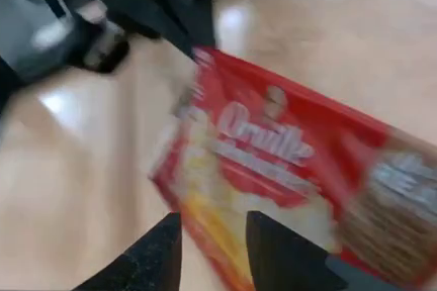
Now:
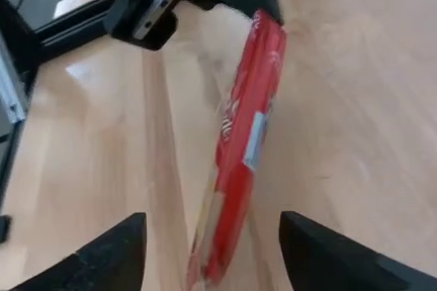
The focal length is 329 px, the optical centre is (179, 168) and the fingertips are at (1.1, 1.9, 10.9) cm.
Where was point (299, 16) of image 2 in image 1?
[275, 36]
